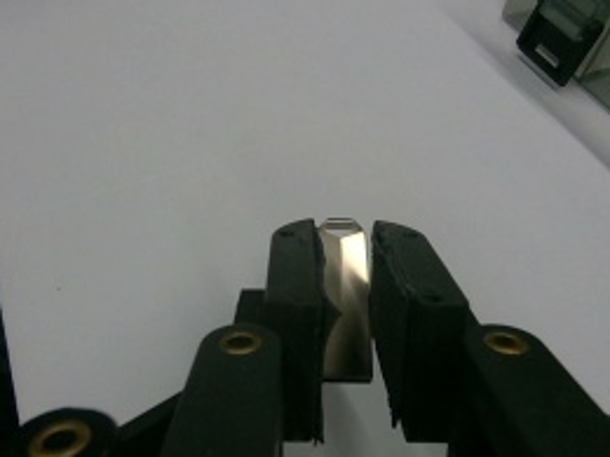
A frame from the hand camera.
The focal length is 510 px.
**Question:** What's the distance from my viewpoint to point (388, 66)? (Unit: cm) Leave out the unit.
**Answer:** 19.7

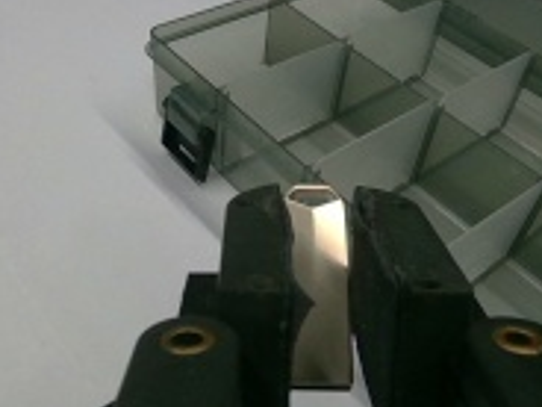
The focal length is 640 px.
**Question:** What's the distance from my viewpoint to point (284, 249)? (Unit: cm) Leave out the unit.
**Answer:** 8.2

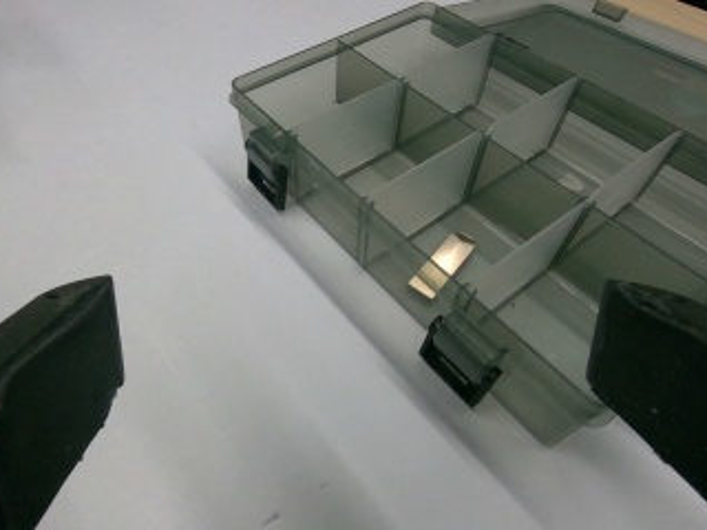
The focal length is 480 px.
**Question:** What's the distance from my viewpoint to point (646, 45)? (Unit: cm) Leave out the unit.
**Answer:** 31.5

